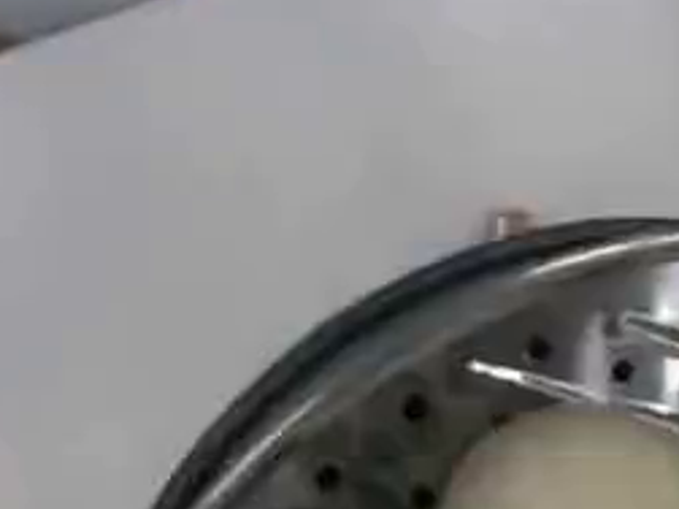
point 674,494 camera range: 18.8 cm.
Distance (point 623,161, point 674,494): 22.0 cm.
3D distance between point 393,74 and point 423,190: 4.9 cm.
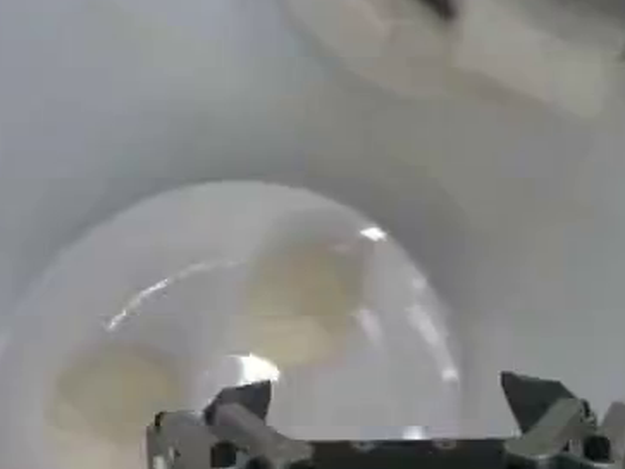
point 195,93 camera range: 38.8 cm.
Distance (point 195,93, point 250,125): 4.1 cm.
3D distance between point 605,221 and point 90,254: 40.4 cm.
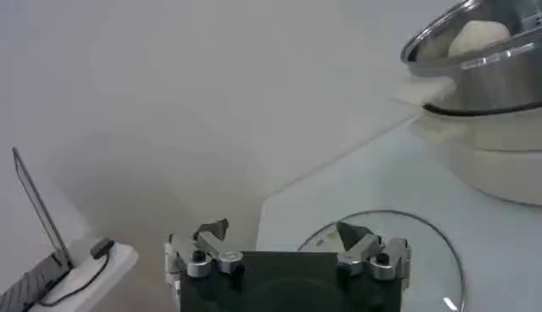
point 290,88 camera range: 69.0 cm.
Distance (point 216,189, point 409,196): 52.3 cm.
3D distance between point 146,39 and point 164,164: 33.1 cm.
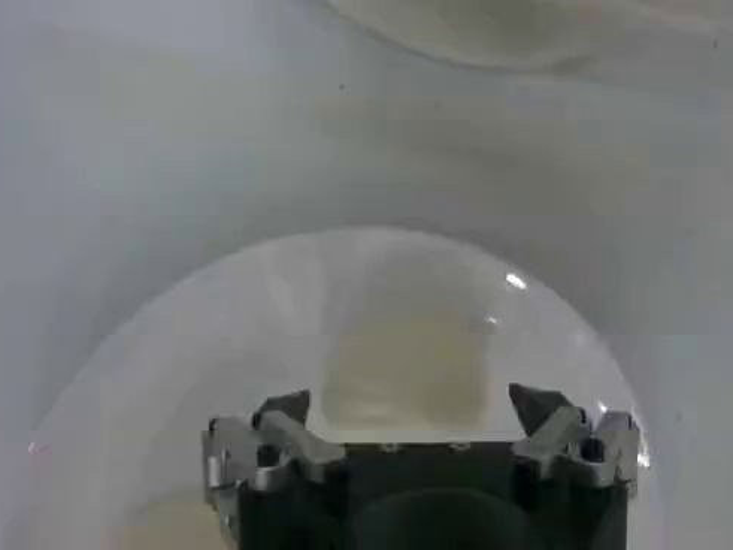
point 181,212 camera range: 23.8 cm.
Distance (point 359,44, point 623,50): 15.4 cm.
3D distance between point 548,316 and point 724,332: 13.4 cm.
